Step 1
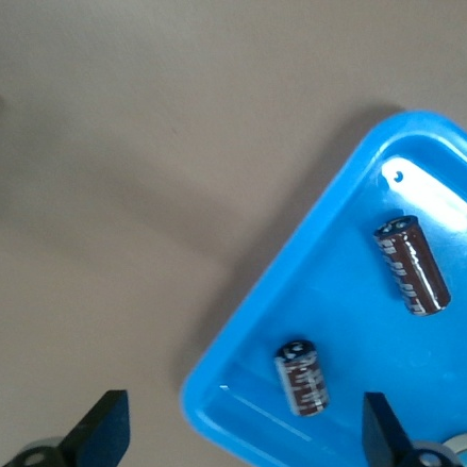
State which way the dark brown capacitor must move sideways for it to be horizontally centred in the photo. left
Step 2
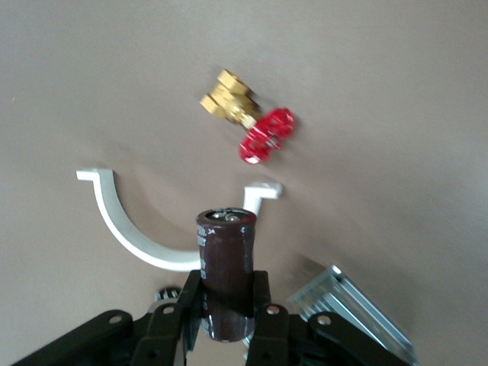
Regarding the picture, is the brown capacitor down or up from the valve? down
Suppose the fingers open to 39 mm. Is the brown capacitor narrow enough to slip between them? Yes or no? yes
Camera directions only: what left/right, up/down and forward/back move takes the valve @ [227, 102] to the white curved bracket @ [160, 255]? left by 72 mm, then down by 137 mm, then forward by 63 mm
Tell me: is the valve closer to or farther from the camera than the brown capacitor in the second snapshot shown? farther
